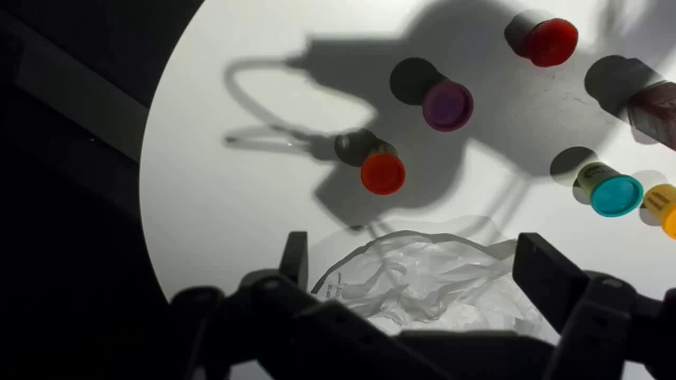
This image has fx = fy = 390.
Need depth of the lid seen at (x=383, y=172) from the camera. Roughly is fine.
approximately 18 inches
How wide do my fingers need to spread to hold the lid seen at (x=383, y=172)? Roughly is fine.
approximately 2 inches
How far away does the white plastic bag seen at (x=414, y=281) sit from the point where this was shot? Roughly is fine.
approximately 22 inches
